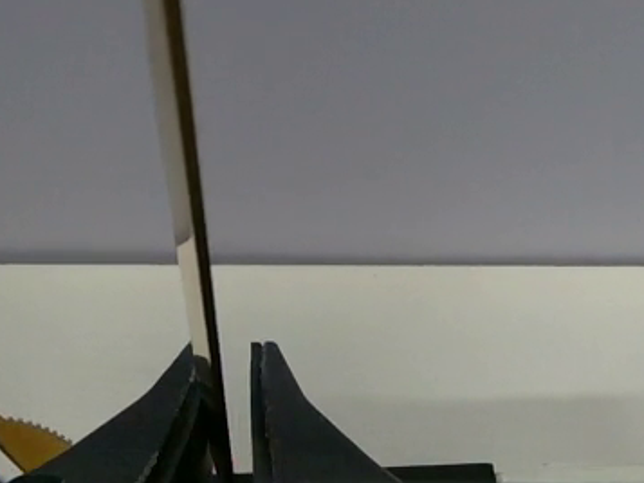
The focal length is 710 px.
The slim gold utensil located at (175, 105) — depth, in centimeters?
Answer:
26.8
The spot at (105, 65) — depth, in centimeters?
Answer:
24.9
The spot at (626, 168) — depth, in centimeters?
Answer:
32.8
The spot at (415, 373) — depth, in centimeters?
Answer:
34.5
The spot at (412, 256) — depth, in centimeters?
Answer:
37.7
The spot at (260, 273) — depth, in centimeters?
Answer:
36.2
